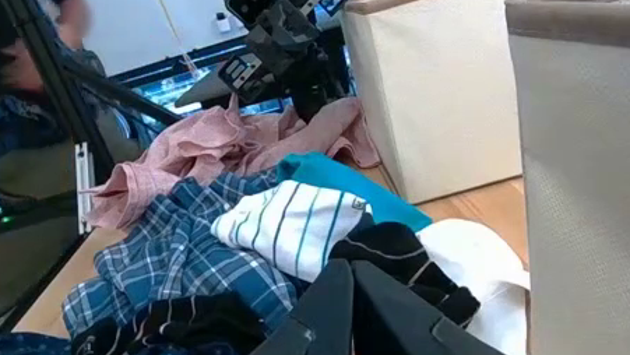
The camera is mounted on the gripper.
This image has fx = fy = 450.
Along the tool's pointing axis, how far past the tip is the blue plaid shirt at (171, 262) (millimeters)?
~241 millimeters.
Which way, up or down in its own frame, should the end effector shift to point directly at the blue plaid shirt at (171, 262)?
Down.
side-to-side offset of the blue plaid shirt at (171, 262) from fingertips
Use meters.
0.133 meters to the left.
